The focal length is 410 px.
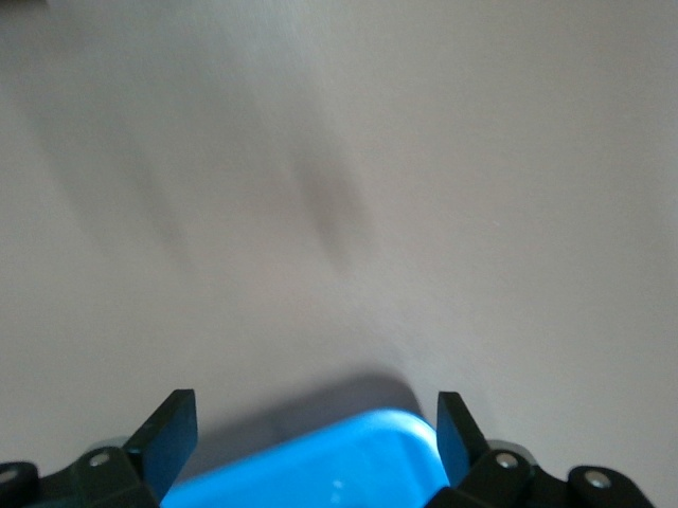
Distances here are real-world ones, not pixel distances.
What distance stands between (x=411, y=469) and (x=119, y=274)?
0.23 meters

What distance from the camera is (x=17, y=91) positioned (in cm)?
22.7

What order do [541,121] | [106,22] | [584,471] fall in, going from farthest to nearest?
1. [541,121]
2. [106,22]
3. [584,471]

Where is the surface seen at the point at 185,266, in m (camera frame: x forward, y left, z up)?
(0.252, 0.096, -0.005)

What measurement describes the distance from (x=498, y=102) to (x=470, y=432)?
0.20 m

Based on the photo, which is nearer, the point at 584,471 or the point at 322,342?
the point at 584,471

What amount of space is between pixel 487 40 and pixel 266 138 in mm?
144

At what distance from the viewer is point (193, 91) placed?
0.23 metres

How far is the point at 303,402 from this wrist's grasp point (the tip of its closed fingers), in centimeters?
11.6

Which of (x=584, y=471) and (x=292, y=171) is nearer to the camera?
(x=584, y=471)

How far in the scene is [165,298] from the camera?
0.25 meters

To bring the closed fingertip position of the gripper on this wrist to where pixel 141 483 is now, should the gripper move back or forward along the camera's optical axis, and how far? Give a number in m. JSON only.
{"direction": "back", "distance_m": 0.075}

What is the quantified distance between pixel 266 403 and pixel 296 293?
78 millimetres

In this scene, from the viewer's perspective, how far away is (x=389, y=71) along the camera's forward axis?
0.791ft

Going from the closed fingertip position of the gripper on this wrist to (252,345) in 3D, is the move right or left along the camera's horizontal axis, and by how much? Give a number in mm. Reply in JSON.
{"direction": "left", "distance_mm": 47}

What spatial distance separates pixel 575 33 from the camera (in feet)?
0.81

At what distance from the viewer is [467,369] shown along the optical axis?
280mm

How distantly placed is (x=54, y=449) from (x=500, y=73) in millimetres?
370

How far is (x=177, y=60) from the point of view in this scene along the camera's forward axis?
0.756 ft

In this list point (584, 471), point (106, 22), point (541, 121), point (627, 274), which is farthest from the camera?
point (627, 274)

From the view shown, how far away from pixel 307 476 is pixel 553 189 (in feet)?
0.83

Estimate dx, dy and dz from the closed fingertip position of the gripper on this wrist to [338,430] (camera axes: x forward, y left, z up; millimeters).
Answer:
(81, -8, -41)

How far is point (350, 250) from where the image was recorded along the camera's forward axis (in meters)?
0.26

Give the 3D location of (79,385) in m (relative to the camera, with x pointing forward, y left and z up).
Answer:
(0.260, 0.167, -0.081)

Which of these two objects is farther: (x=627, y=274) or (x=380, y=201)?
(x=627, y=274)

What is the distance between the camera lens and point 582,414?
0.29 m

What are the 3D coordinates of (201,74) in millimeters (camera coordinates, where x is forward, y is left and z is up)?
(233, 80, 105)
